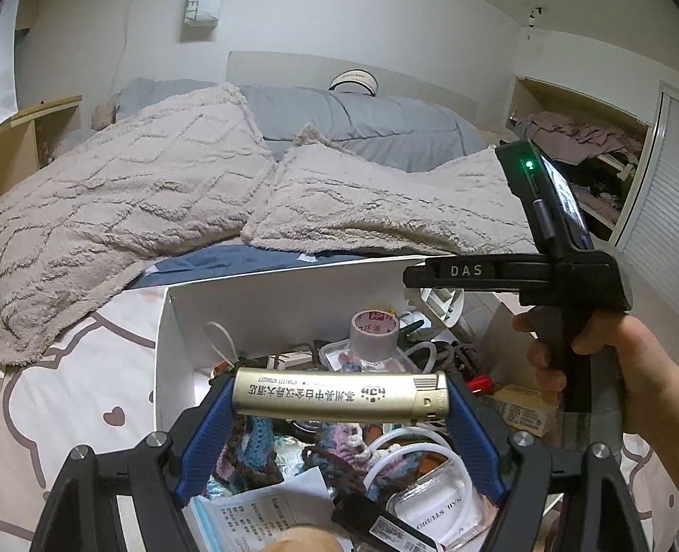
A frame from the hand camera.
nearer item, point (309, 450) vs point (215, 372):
Point (309, 450)
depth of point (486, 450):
6.4 cm
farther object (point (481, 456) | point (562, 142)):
Point (562, 142)
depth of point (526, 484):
4.8 cm
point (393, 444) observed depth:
17.9 cm
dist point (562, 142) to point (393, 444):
151.3 cm
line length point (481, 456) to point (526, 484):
1.9 cm
